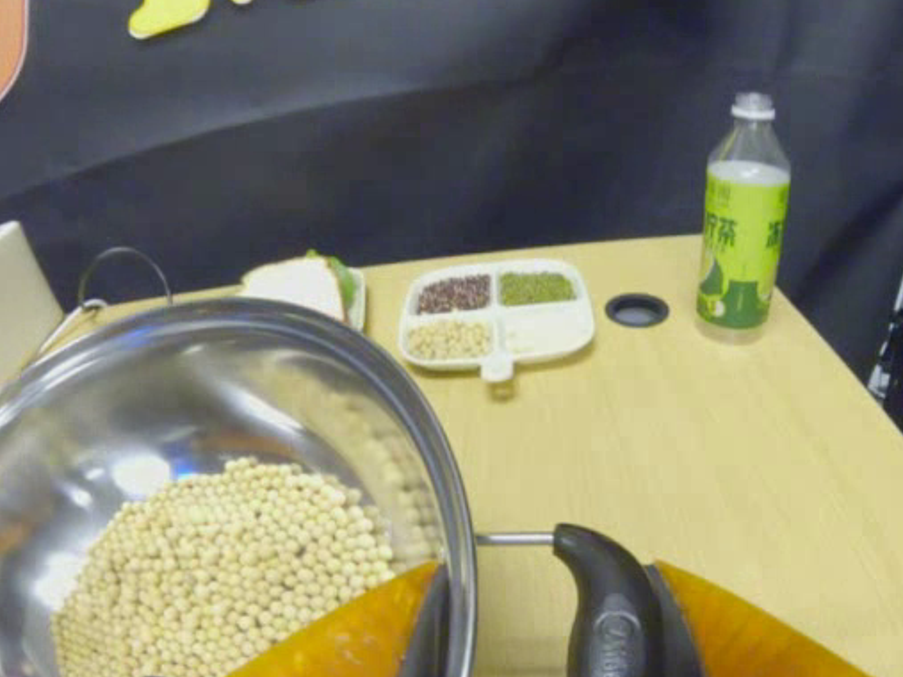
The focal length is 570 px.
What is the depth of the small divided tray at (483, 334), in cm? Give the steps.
True size ≈ 15.9 cm
Opposite edges: (399, 334), (592, 310)
Size in the image = √((592 − 399)² + (334 − 310)²) = 194 px
Depth = focal length × true size / size in the image = 570 × 15.9 / 194 = 46.7 cm
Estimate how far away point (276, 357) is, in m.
0.210
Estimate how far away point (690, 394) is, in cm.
38.9
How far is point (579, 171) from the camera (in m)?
0.689
